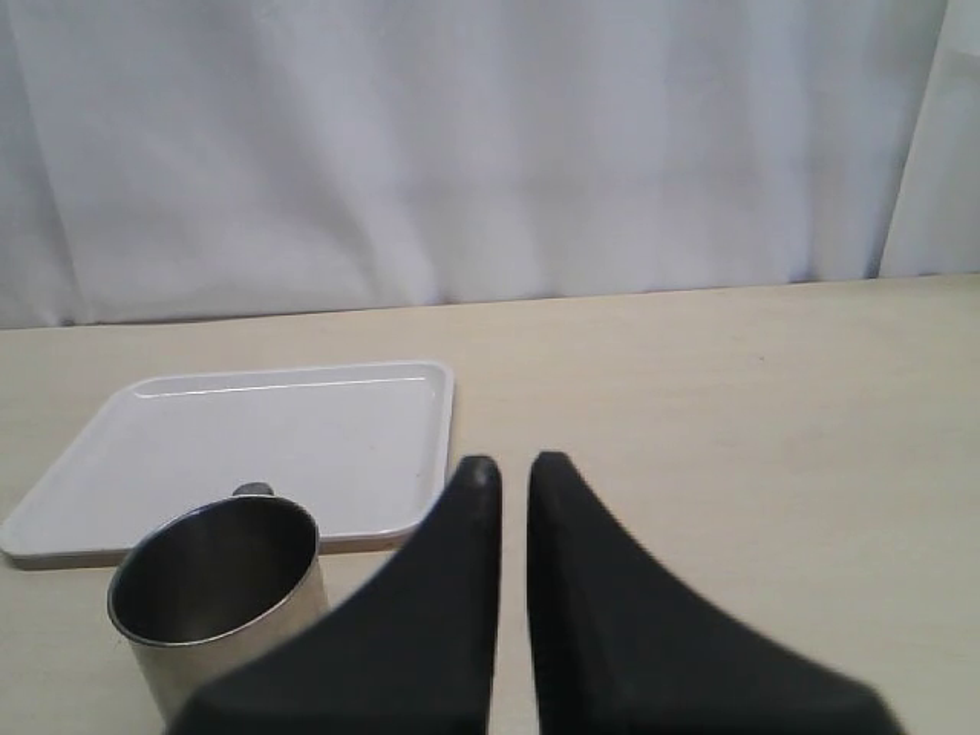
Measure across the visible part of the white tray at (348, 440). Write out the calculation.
Physical size ≈ 27.4 cm
Edge pixels: (47, 473), (446, 451)
Size in pixels = √((446 - 47)² + (473 - 451)²) = 400 px
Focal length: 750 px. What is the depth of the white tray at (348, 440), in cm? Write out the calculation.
Depth = focal length × physical size / size in pixels = 750 × 27.4 / 400 = 51.4 cm
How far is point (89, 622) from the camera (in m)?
0.404
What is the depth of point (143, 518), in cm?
47.8
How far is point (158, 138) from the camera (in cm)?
65.9
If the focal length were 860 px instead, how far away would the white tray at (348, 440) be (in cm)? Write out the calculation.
Depth = focal length × physical size / size in pixels = 860 × 27.4 / 400 = 58.9 cm
